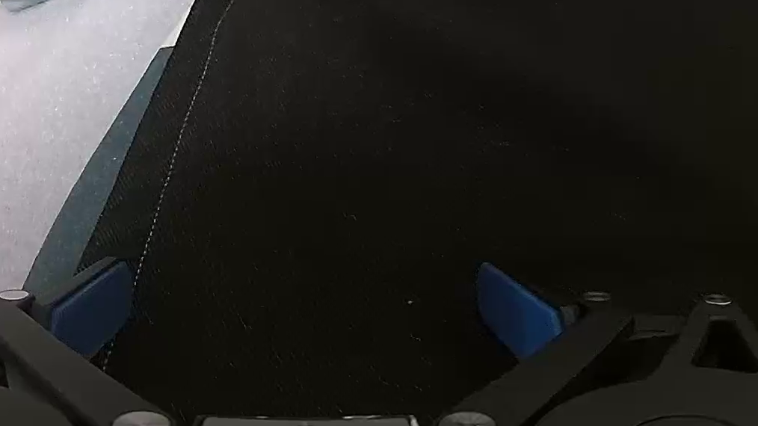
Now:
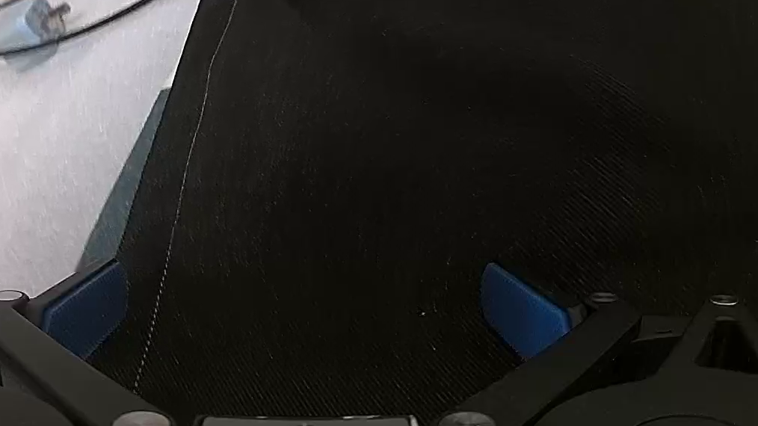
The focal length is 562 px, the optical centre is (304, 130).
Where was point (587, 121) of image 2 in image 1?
[590, 136]
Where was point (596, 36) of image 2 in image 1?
[605, 55]
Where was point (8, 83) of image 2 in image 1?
[0, 22]
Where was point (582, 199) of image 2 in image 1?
[578, 210]
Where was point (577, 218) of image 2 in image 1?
[572, 228]
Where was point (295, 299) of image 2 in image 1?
[286, 275]
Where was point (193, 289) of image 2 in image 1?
[180, 254]
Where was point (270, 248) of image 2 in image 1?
[264, 221]
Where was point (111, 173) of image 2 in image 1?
[101, 126]
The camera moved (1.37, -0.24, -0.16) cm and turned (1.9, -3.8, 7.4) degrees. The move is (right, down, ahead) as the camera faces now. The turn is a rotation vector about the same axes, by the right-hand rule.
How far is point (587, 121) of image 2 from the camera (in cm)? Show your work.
Match in image 1: (590, 136)
Lens distortion: too large to triangulate
Depth ≈ 15.4 cm
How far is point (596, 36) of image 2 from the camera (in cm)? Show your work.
Match in image 1: (605, 55)
Lens distortion: too large to triangulate
Depth ≈ 16.6 cm
